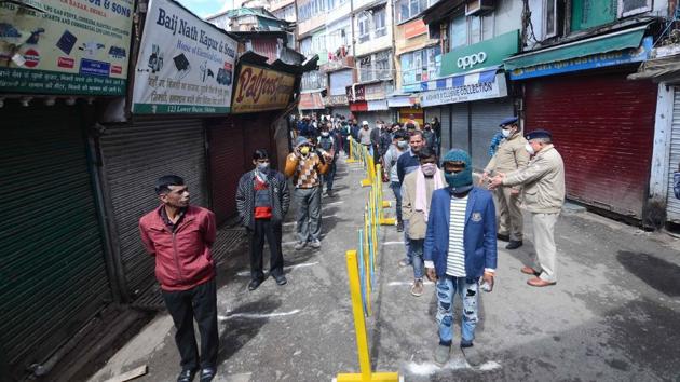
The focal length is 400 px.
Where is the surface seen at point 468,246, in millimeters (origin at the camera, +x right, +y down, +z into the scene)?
(1106, 477, 3412)

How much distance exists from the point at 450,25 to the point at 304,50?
2420 centimetres

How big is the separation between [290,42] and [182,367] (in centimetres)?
3826

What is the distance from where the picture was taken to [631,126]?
7820 mm

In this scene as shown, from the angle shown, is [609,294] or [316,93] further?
[316,93]

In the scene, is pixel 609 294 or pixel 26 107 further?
pixel 609 294

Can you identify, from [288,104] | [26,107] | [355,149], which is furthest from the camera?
[355,149]

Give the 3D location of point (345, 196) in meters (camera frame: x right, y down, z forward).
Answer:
(0.18, 0.18, 11.84)

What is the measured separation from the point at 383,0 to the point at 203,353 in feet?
85.4

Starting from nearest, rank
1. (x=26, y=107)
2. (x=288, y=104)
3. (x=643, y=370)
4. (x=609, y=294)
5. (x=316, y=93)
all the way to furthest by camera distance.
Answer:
(x=643, y=370), (x=26, y=107), (x=609, y=294), (x=288, y=104), (x=316, y=93)

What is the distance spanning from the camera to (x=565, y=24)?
33.0 ft

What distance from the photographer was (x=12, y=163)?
3.96 m

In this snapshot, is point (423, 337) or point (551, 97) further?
point (551, 97)

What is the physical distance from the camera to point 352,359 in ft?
12.8

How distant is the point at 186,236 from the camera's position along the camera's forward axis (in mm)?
3527

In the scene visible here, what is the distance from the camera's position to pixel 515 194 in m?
6.41

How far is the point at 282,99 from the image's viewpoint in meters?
12.1

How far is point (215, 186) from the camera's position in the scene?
9.09 metres

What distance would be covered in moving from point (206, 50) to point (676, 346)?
7219 mm

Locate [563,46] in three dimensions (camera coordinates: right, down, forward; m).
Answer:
(5.09, -3.27, 9.04)

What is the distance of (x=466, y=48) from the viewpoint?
1483 centimetres

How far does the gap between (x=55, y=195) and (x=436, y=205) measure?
13.7 feet

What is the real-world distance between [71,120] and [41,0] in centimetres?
181
